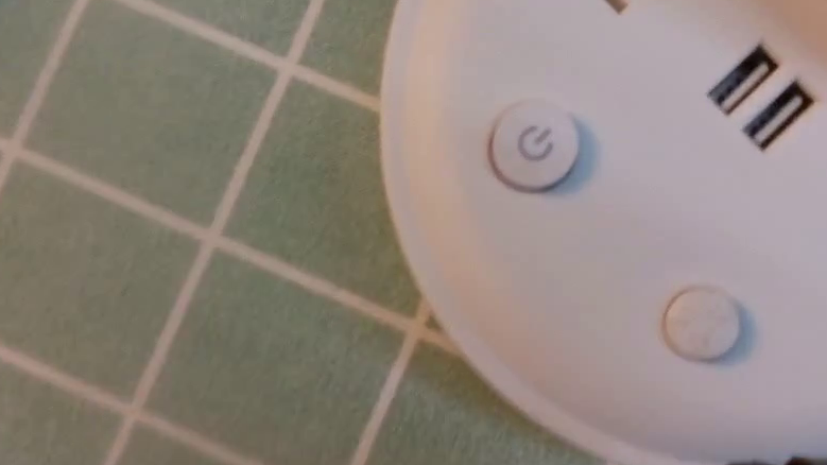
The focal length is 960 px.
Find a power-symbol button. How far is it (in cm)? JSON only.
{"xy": [534, 141], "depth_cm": 16.7}
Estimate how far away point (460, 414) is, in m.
0.196
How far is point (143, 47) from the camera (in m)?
0.205
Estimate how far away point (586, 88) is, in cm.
16.9
